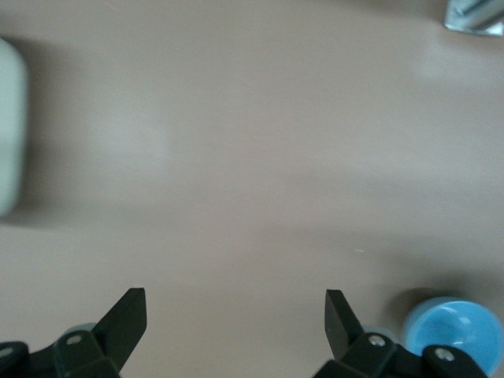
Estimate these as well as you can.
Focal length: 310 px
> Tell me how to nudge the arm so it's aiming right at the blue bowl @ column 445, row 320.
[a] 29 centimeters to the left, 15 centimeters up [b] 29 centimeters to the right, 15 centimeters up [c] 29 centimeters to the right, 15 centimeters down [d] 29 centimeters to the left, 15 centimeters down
[c]
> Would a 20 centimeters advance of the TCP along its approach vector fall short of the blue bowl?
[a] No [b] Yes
[b]
